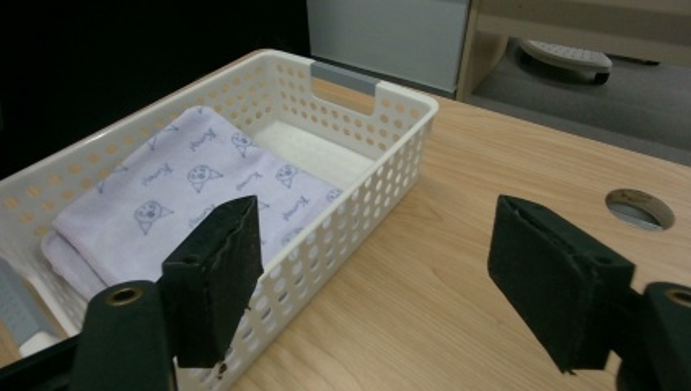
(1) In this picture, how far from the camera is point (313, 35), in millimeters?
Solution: approx. 1572 mm
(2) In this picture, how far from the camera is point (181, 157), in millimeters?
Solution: approx. 315 mm
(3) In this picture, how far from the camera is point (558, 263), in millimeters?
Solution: approx. 70 mm
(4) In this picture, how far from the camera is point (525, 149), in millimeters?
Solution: approx. 367 mm
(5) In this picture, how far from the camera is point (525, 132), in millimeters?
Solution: approx. 386 mm
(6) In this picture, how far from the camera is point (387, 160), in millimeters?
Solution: approx. 239 mm
